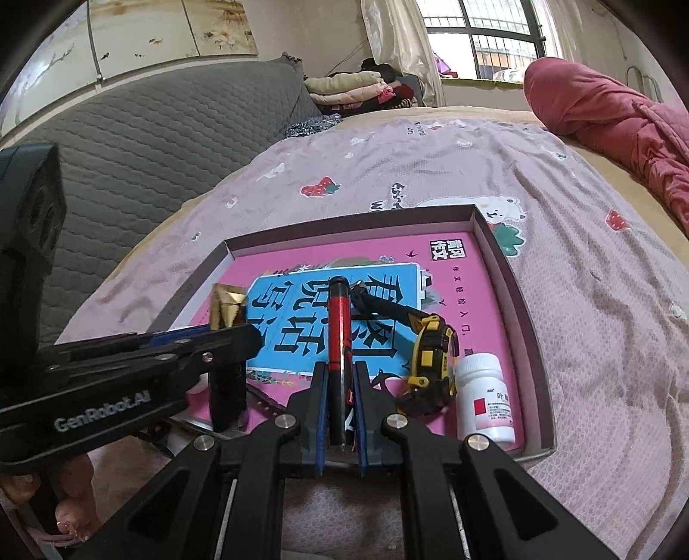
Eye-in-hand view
<question>Please report the distance between the lens and the surface at (297, 240). (in millimeters)</question>
<answer>291</answer>
<question>Which lies at a shorter distance from the camera: the surface at (473, 468) or the surface at (371, 235)?</question>
<answer>surface at (473, 468)</answer>
<question>Is the surface at (391, 199) or the surface at (391, 499) the nearer one?</question>
<answer>surface at (391, 499)</answer>
<question>If I drew a straight line from the surface at (391, 199) to the surface at (297, 240), how long would it be, in millimeters?</question>
<answer>150</answer>
<question>How far does the surface at (395, 88) lie from the point of view of this shot, in millimeters?</question>
<answer>1512</answer>
